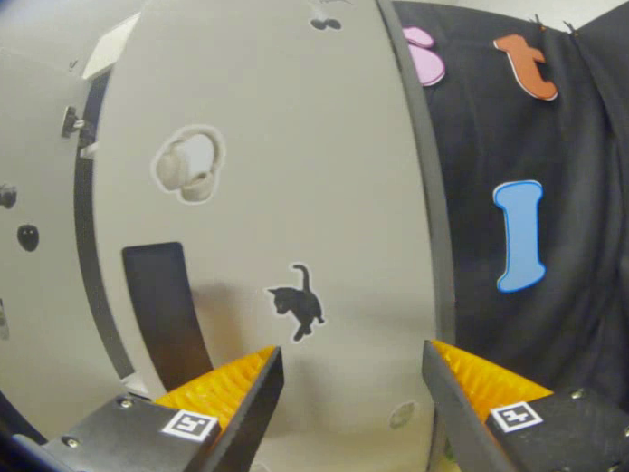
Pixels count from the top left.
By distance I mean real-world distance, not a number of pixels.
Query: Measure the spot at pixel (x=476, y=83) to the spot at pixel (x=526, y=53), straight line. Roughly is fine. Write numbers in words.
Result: three hundred six millimetres
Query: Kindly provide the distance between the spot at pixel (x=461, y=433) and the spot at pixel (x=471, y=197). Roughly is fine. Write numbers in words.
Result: six hundred twenty-three millimetres
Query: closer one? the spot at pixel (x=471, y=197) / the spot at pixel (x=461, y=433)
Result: the spot at pixel (x=461, y=433)
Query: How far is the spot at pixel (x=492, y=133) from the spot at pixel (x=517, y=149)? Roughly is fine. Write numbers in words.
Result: eighty-one millimetres
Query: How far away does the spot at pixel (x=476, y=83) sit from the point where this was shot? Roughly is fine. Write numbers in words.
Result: five hundred sixty-nine millimetres
